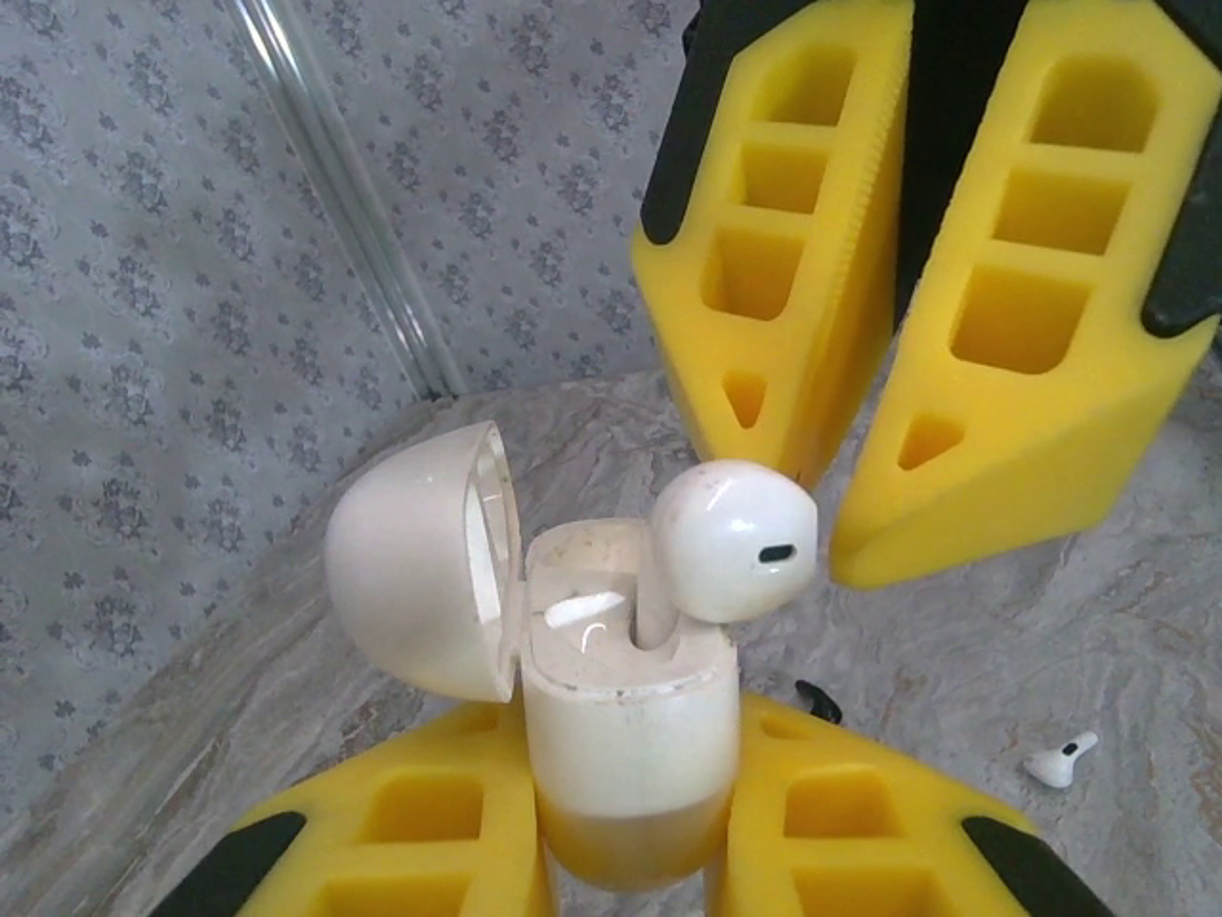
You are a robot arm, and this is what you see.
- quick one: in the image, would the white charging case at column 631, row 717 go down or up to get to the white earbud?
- Up
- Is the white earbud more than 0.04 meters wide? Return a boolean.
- False
